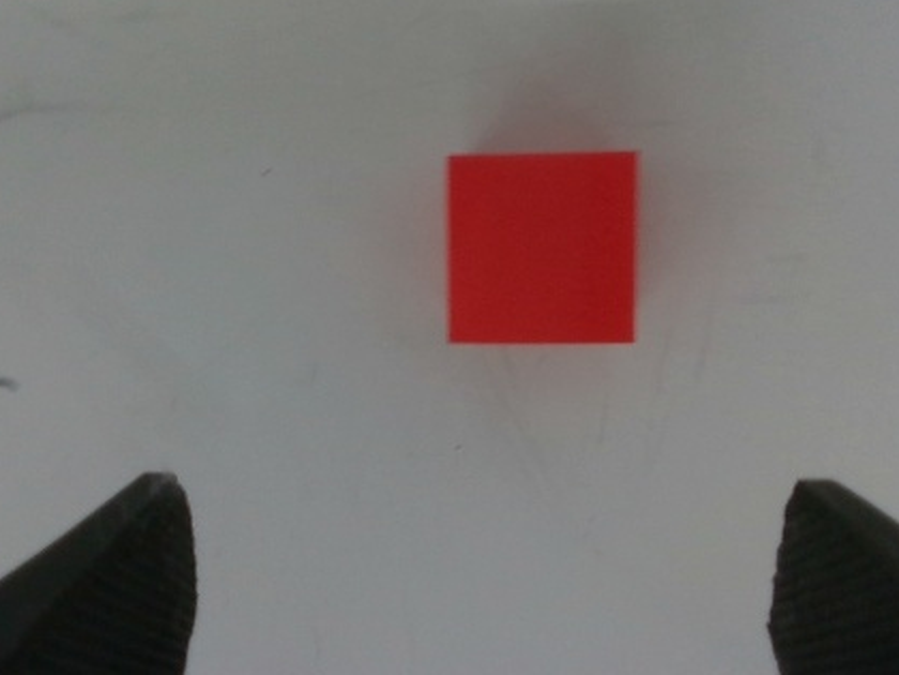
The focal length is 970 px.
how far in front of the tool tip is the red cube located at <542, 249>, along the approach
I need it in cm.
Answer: 13.9
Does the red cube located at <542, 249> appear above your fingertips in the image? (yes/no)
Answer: yes
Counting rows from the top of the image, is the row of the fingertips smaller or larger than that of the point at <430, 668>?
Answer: smaller
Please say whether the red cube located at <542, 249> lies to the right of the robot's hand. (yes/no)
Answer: yes
